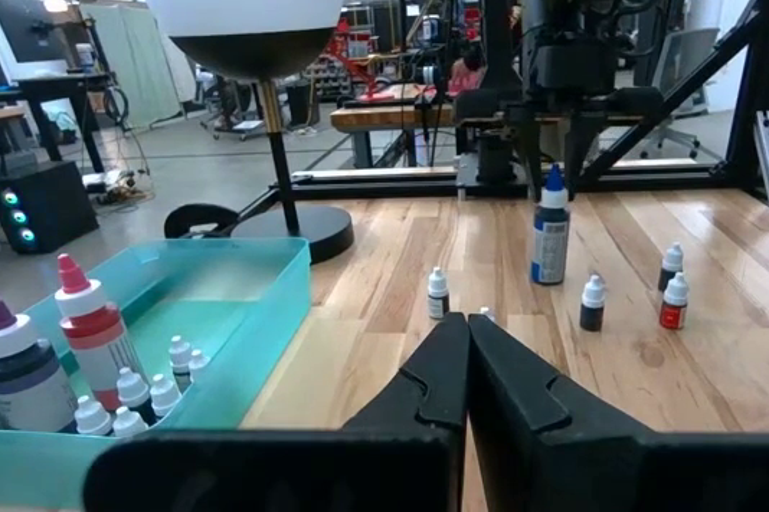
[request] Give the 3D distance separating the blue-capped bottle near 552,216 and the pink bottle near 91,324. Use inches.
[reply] 14.9 inches
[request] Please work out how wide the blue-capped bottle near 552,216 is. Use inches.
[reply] 1.3 inches
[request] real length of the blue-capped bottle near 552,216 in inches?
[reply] 4.7 inches
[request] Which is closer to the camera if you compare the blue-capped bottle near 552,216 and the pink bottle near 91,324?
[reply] the pink bottle
